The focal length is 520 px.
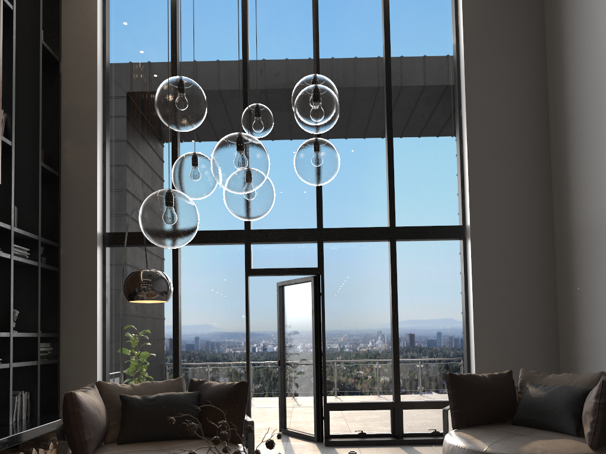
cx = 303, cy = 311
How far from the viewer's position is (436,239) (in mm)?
6145

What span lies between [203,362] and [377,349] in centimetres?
208

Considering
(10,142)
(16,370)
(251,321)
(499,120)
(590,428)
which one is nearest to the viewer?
(590,428)

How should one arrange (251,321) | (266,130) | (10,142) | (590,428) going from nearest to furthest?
(266,130), (590,428), (10,142), (251,321)

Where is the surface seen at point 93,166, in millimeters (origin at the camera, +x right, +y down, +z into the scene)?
(-2428, -1671, 5995)

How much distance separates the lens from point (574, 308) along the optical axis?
5.51 meters

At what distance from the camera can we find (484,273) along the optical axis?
5.90 m

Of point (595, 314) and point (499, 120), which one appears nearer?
point (595, 314)

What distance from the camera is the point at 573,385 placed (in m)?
4.52

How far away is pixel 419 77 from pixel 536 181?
6.18 ft

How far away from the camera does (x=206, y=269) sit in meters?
6.20

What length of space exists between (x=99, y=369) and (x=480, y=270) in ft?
14.8

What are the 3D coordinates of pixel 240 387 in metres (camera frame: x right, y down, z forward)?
(-0.51, 0.62, 4.21)

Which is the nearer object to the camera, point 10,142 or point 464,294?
point 10,142

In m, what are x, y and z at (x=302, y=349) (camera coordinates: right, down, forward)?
(-0.01, 0.47, 6.41)

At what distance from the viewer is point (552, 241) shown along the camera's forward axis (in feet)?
19.4

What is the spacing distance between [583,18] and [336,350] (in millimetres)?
4299

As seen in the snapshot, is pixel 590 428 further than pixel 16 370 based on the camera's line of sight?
No

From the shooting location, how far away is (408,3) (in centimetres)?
635

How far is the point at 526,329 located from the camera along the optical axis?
5.87 m

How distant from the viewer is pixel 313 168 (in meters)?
2.57

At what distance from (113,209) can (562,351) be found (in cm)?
547

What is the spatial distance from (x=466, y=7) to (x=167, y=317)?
16.6ft
